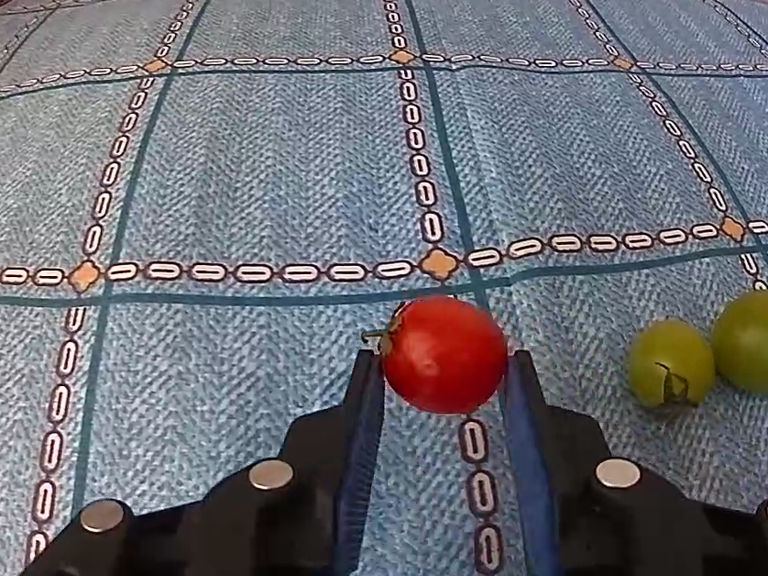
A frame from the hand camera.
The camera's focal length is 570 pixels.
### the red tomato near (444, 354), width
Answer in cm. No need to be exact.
Close to 3 centimeters.

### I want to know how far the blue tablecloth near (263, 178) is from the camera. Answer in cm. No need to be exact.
Close to 21 centimeters.

